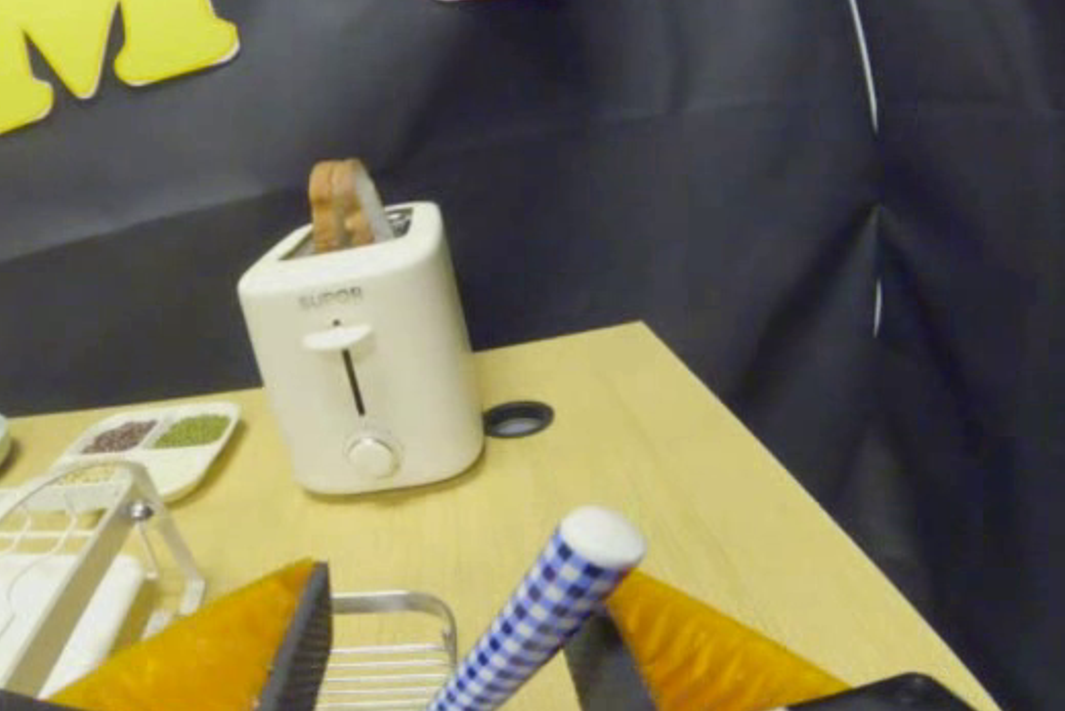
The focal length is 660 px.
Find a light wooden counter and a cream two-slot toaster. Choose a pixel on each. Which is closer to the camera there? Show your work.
Light wooden counter: at (693, 515), depth ≈ 30.9 cm
Cream two-slot toaster: at (363, 361), depth ≈ 35.9 cm
Comparison: 30.9 < 35.9
Answer: light wooden counter
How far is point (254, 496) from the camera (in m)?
0.411
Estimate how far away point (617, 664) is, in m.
0.096
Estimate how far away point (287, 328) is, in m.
0.359
